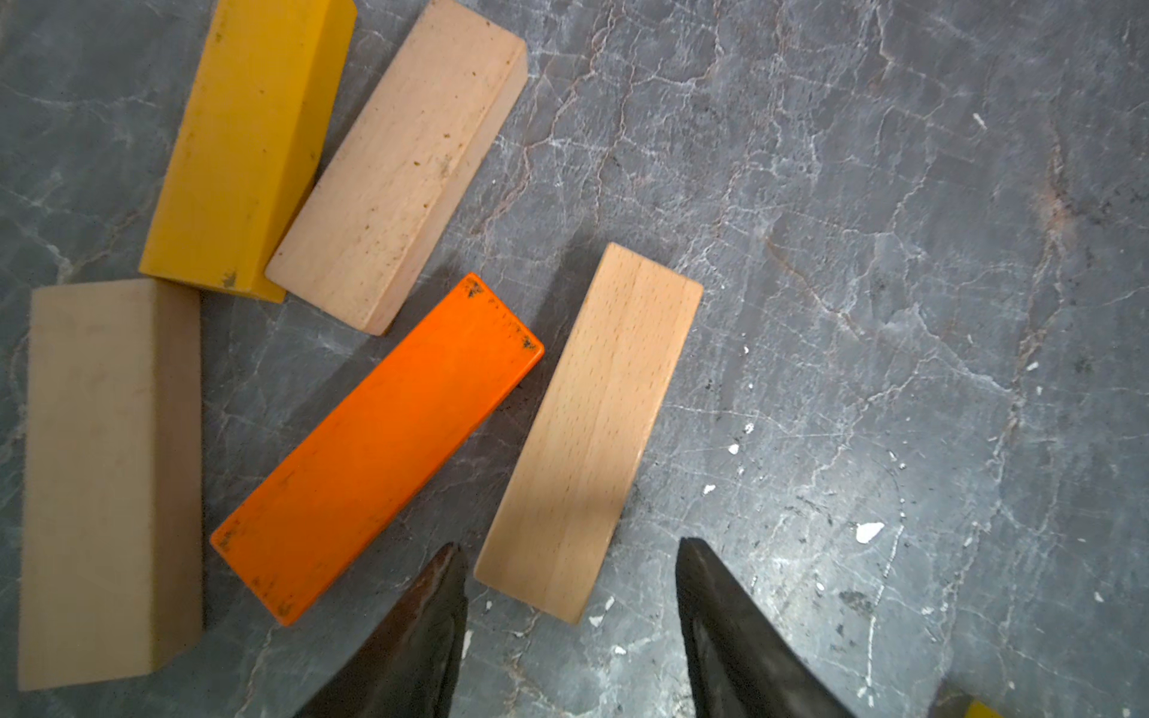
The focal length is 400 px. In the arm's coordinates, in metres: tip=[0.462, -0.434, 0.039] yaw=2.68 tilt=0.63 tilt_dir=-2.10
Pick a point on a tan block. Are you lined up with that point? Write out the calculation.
Tan block: pixel (589, 428)
Where the gripper would land if it went straight down: (571, 563)
Error right in the image ~ 0.005 m
Error up in the image ~ 0.031 m
Image right, in the arm's axes = (cos(yaw), sin(yaw)) = (cos(2.68), sin(2.68)) = (-0.895, 0.445)
Image up, in the arm's axes = (-sin(yaw), cos(yaw)) = (-0.445, -0.895)
Move = error right * image right + error up * image up = 0.005 * (-0.895, 0.445) + 0.031 * (-0.445, -0.895) = (-0.018, -0.026) m
Target = tip + move = (0.462, -0.434) + (-0.018, -0.026) = (0.444, -0.460) m
Distance to move = sqrt((-0.018)**2 + (-0.026)**2) = 0.032 m
Lined up (within 0.02 m)? 0.032 >= 0.02, so no
